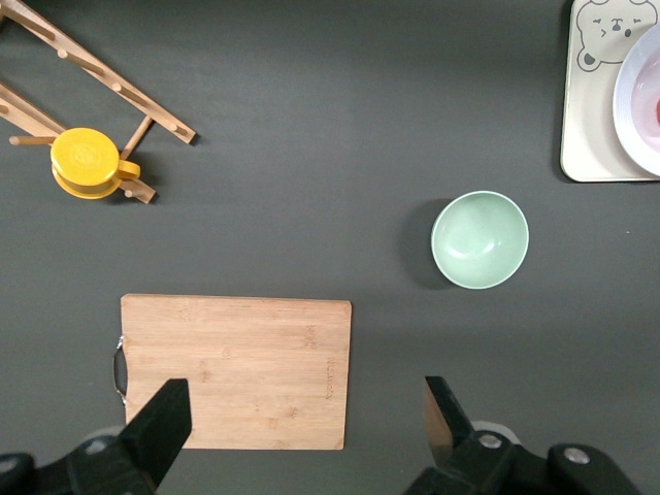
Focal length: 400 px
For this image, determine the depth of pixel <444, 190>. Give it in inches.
Approx. 22.8 in

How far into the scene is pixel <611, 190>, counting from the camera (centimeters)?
Approx. 59.3 cm

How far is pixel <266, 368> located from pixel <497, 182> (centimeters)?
Approx. 43.8 cm

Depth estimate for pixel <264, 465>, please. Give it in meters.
Approx. 0.631 m

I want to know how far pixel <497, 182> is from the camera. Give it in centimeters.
Approx. 58.2 cm

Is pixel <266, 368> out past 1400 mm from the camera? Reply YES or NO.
NO

